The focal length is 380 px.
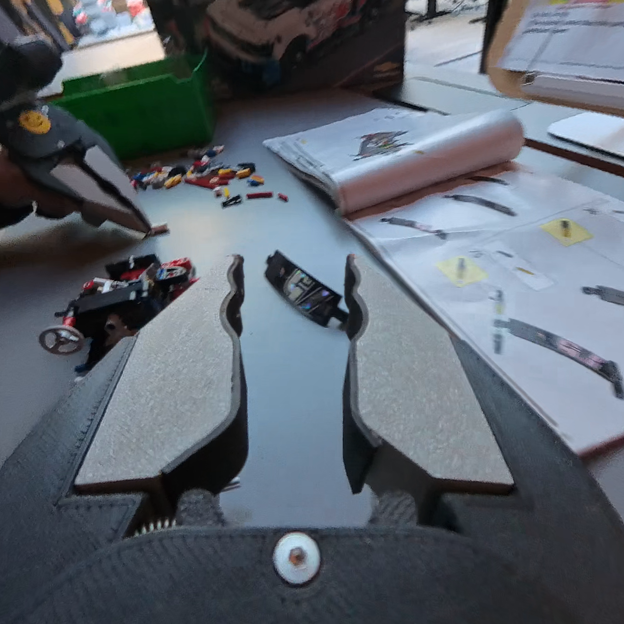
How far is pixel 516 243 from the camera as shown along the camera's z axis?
29.4 centimetres

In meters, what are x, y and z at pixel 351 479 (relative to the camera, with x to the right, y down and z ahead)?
(0.017, 0.072, 0.169)

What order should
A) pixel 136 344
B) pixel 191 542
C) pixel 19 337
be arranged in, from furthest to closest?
pixel 19 337 → pixel 136 344 → pixel 191 542

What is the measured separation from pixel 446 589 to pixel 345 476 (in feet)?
0.49

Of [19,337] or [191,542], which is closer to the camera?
[191,542]

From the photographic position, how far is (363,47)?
0.67 m

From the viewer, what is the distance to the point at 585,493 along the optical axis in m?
0.07

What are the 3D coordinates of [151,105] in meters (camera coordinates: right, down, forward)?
(-0.237, -0.305, 0.539)

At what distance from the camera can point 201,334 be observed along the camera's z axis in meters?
0.09

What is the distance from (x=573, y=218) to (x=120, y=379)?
0.34 m

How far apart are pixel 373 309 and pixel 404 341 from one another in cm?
1.5

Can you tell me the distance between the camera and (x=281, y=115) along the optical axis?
64.4 cm

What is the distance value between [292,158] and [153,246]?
0.20 m

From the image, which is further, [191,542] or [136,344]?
[136,344]

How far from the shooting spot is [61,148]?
0.36 m

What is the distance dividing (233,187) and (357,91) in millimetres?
388

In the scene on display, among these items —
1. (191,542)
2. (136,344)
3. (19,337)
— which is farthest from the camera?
(19,337)

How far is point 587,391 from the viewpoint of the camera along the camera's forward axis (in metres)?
0.20

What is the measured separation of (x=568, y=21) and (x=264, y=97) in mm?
554

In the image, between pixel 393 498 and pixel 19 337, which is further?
pixel 19 337

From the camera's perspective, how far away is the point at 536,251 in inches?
11.24

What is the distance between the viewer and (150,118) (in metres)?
0.55

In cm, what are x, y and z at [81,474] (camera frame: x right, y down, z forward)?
(-3.8, 2.7, 6.3)
